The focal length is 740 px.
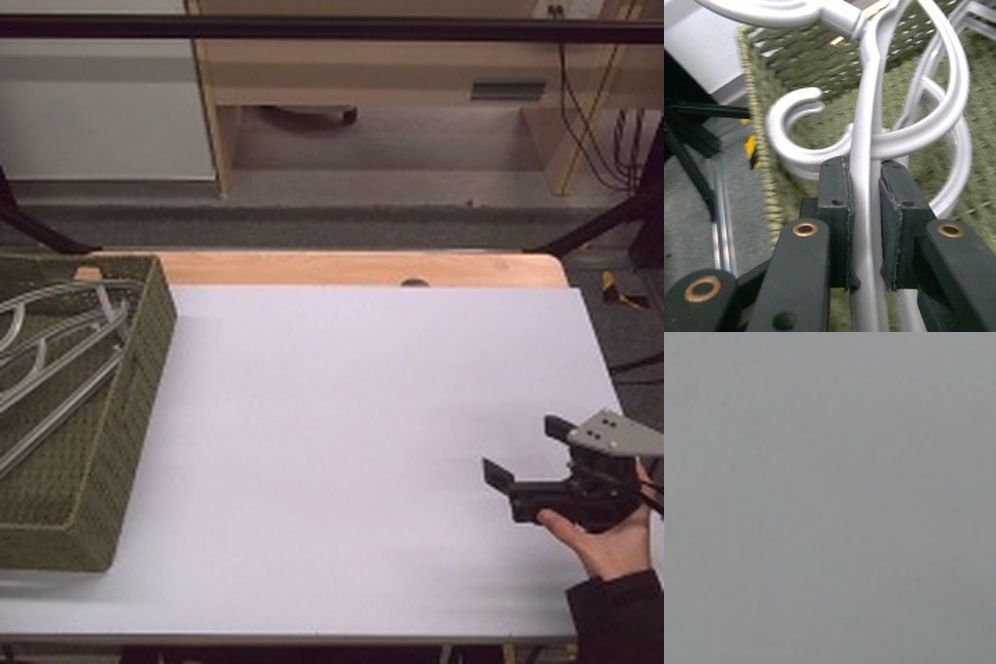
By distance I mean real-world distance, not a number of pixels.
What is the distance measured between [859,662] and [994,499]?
0.097 meters

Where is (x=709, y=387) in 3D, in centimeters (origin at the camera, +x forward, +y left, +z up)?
(37.7, 6.2, 5.6)

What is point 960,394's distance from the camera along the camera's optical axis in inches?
14.12

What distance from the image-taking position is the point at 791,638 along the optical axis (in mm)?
252

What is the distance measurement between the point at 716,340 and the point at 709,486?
0.127 m

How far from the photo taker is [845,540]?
287 mm

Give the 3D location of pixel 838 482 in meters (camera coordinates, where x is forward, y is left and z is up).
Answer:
(0.315, -0.003, 0.006)

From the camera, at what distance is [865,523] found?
294mm

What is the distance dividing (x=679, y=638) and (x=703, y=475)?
0.294 feet

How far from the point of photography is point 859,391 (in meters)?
0.365

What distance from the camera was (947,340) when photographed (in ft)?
1.303

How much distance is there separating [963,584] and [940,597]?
0.011m

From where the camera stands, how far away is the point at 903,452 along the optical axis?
12.92 inches

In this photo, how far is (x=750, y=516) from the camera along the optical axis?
0.989 ft

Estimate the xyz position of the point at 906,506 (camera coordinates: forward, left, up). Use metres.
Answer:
(0.301, -0.031, -0.004)

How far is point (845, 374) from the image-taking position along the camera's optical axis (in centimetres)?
37.8

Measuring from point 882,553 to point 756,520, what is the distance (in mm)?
54
